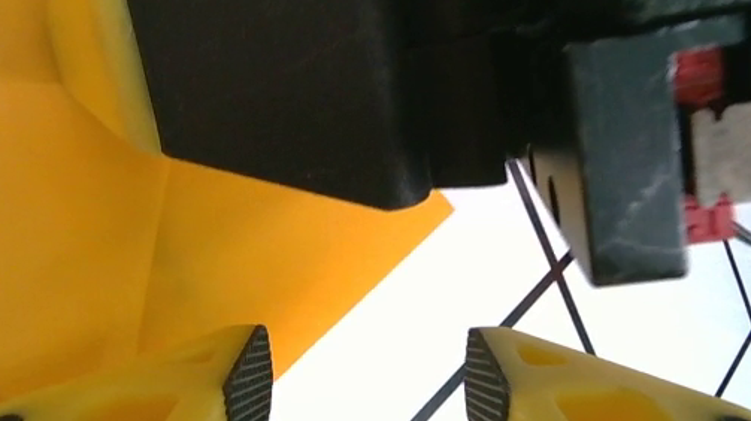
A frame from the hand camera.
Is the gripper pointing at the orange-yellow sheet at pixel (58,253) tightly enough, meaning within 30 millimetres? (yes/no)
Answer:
No.
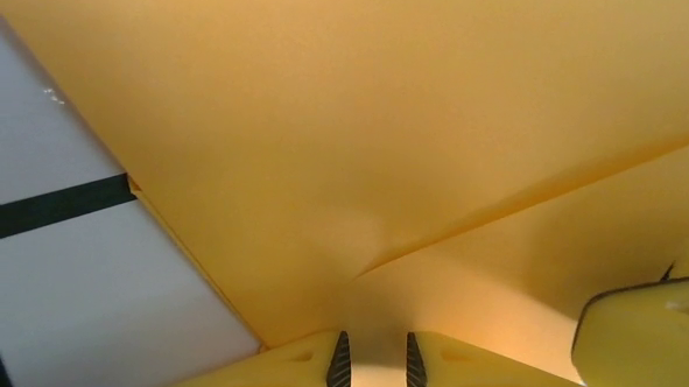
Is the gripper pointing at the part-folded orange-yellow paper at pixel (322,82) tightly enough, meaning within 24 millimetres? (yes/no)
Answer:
No.
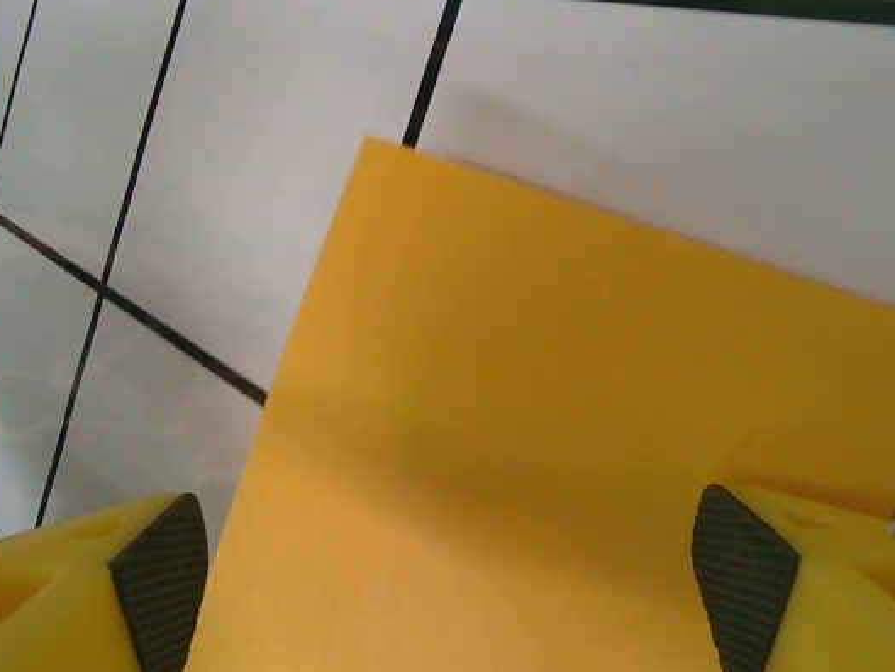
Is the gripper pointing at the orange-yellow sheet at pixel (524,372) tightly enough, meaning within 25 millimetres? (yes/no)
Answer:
Yes.
